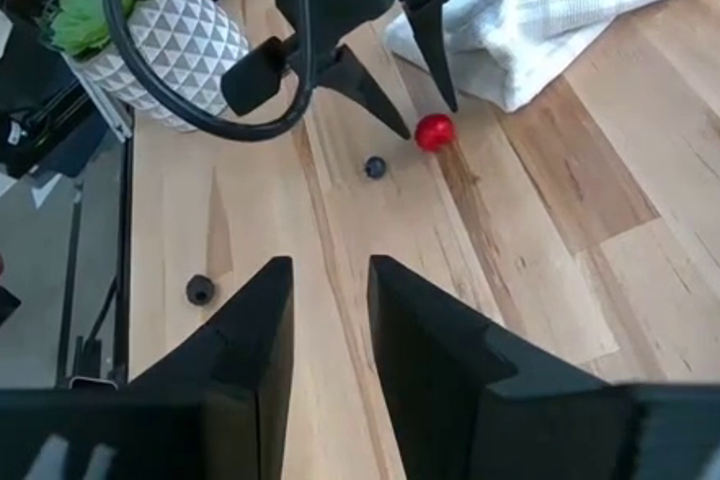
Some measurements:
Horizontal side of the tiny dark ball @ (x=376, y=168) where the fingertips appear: left
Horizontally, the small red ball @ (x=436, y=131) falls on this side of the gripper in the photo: right
